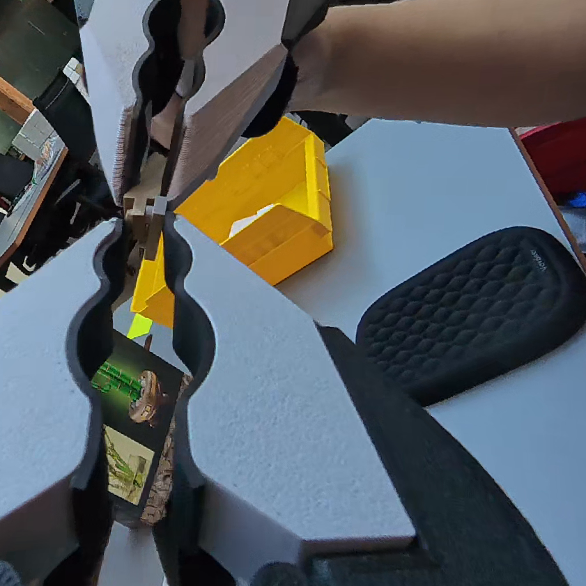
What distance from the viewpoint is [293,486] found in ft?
0.239

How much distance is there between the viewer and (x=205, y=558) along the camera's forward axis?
19.54 inches

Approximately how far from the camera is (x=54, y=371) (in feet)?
0.264

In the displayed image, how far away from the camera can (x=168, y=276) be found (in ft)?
0.398
